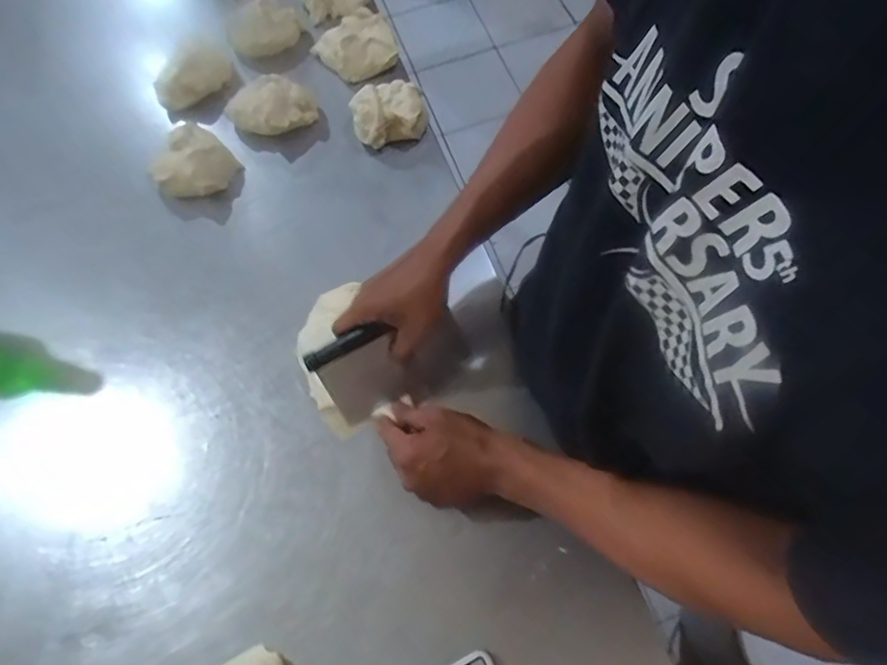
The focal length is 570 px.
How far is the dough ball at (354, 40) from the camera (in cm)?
83.4
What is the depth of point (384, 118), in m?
0.73
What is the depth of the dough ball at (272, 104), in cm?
81.1
